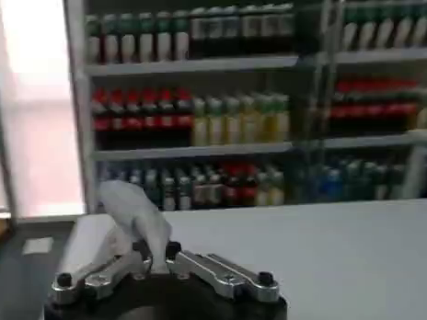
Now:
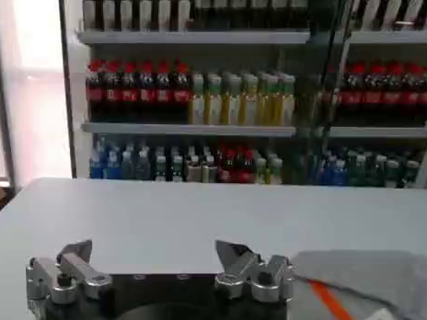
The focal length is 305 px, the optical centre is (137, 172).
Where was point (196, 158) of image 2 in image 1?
[201, 178]
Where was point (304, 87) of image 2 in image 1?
[297, 105]
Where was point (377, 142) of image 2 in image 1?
[367, 150]
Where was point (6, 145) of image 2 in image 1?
[6, 177]
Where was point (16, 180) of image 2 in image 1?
[17, 211]
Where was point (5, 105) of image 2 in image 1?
[3, 137]
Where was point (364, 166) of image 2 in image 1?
[356, 173]
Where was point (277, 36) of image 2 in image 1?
[269, 61]
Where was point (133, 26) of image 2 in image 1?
[135, 58]
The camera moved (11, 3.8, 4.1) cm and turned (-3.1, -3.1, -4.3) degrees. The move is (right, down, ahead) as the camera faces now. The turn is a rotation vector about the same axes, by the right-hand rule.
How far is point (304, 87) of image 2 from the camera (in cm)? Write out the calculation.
In image 1: (297, 105)
Lens distortion: small
With the camera's turn undone = (297, 105) rotated by (3.1, 3.1, 4.3) degrees = (326, 99)
Shift in x = 326 − 304 = 22 px
Pixels from centre = 326 − 137 = 189 px
Depth = (focal length × move right − pixels from centre × move ahead) ÷ shift = (305 × 11 − 189 × 4.1) ÷ 22 = (3355 − 774.9) ÷ 22 = 2580.1 ÷ 22 = 117.3 cm
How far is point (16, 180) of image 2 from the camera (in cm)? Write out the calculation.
In image 1: (17, 211)
Lens distortion: small
With the camera's turn undone = (17, 211) rotated by (3.1, 3.1, 4.3) degrees = (34, 185)
Shift in x = 34 − 16 = 18 px
Pixels from centre = 34 − 137 = -103 px
Depth = (focal length × move right − pixels from centre × move ahead) ÷ shift = (305 × 11 − (-103) × 4.1) ÷ 18 = (3355 − (-422.3)) ÷ 18 = 3777.3 ÷ 18 = 209.9 cm
